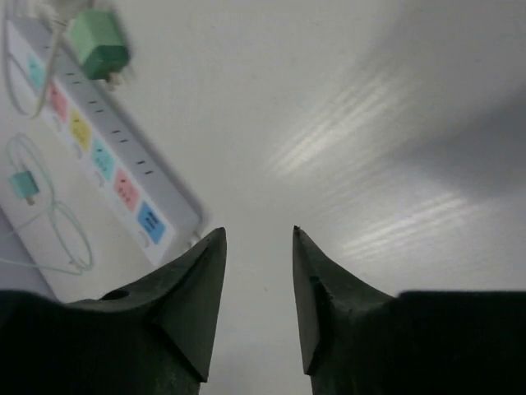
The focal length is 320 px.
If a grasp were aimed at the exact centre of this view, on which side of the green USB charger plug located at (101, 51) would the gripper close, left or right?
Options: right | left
right

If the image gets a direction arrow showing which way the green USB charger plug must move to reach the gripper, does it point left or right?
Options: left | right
right

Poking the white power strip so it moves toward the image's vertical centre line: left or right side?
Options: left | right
left

